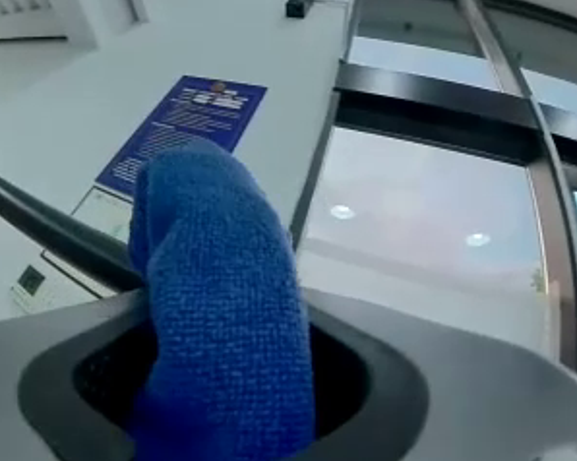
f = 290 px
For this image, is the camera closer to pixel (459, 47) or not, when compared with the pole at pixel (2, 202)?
No.

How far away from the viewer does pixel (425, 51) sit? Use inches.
About 60.3in from the camera.

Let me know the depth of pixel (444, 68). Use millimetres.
I'd say 1445mm.

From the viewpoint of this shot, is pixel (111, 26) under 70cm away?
No.

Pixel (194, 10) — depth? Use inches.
It's roughly 41.1in from the lens.

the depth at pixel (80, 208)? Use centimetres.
About 57.9cm from the camera.

